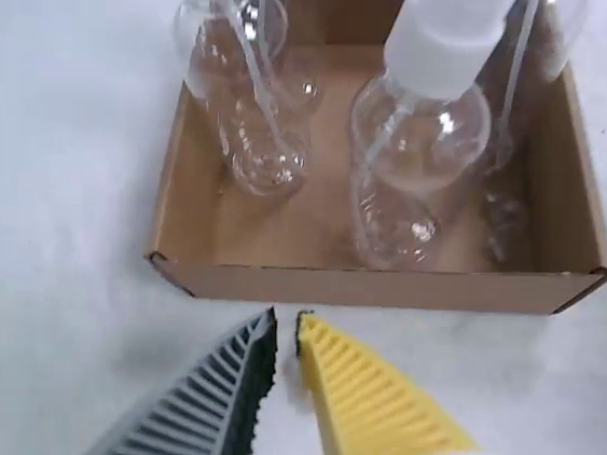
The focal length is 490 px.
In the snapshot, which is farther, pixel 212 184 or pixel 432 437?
pixel 212 184

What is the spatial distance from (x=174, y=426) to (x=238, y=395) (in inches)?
0.54

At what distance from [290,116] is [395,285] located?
8.9 cm

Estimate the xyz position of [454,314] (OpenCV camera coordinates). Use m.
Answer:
(0.057, 0.033, 0.185)

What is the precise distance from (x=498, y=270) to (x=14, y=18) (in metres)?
0.25

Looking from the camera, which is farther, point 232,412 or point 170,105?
point 170,105

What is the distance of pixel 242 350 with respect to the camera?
4.23 inches

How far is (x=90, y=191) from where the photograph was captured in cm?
20.5

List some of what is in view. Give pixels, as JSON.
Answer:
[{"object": "bottles", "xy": [421, 136]}]

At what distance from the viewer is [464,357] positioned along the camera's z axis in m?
0.18

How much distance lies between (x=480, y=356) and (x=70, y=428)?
15.2 centimetres

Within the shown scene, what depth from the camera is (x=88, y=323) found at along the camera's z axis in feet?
0.62

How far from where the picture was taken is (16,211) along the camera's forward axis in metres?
0.20

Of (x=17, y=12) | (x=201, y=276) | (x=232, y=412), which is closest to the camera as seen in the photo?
(x=232, y=412)

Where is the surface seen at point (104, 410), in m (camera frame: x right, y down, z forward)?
(-0.073, 0.067, 0.181)

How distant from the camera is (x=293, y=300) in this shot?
7.42 inches

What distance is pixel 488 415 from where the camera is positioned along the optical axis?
0.575 feet

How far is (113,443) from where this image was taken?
3.30 inches
